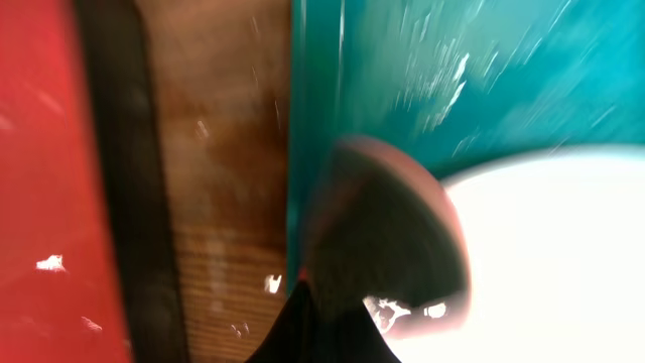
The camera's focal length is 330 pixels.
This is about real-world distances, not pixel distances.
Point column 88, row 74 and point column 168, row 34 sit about 3.4 cm from each other.
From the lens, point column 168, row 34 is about 11.5 cm away.
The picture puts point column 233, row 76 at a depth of 11.7 cm.
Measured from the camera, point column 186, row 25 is 11.3 cm away.
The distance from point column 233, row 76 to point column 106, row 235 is 8.6 cm.
